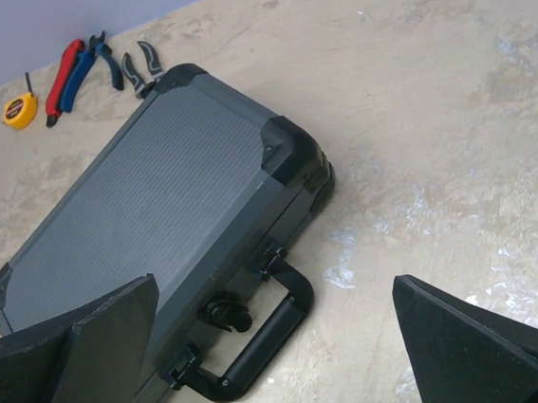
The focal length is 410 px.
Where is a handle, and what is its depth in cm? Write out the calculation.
Location: (85, 57)
Opposite edges: (62, 110), (89, 51)
Apparent size = √((89 − 62)² + (110 − 51)²) = 65 px
Real size ≈ 10.9 cm
Depth = focal length × real size / apparent size = 410 × 10.9 / 65 = 68.8 cm
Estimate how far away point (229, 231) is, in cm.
33.7
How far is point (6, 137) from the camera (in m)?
0.70
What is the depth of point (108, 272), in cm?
36.9
